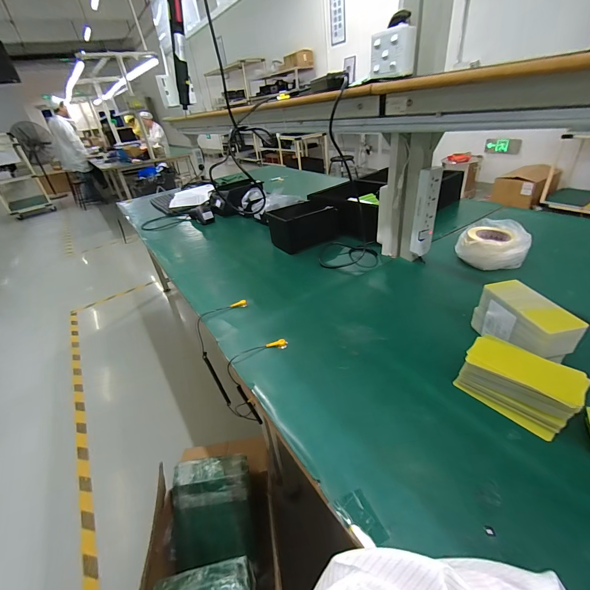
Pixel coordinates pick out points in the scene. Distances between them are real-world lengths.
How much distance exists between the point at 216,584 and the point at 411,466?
548mm

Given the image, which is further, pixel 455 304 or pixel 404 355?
pixel 455 304

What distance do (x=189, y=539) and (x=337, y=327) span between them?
745 millimetres

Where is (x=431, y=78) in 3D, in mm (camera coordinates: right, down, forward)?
(229, -363, 505)

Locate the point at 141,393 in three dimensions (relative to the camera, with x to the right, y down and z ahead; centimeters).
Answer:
(-92.4, 59.3, 180.6)

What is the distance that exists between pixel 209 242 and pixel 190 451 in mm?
848

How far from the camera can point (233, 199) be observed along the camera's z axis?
4.698ft

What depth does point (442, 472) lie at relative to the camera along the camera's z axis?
0.402 meters

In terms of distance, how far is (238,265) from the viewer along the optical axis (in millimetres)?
963

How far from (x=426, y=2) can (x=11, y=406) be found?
2254 mm

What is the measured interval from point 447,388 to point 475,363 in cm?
7.1

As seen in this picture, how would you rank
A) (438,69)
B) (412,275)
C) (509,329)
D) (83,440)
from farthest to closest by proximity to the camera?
(83,440)
(412,275)
(438,69)
(509,329)

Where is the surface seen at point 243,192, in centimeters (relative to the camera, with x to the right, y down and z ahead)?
(-24.2, -48.6, 142.5)

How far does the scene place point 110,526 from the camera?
1.057 meters

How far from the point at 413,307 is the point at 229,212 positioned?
103.4 centimetres

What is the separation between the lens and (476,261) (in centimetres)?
79.5

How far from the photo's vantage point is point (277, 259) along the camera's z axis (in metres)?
0.977

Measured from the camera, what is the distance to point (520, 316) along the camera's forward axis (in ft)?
1.612

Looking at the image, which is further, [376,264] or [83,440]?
[83,440]

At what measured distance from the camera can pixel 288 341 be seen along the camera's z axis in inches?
25.73

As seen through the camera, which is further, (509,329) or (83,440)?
(83,440)

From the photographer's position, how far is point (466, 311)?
0.660m

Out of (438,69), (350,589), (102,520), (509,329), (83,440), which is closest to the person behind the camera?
(350,589)
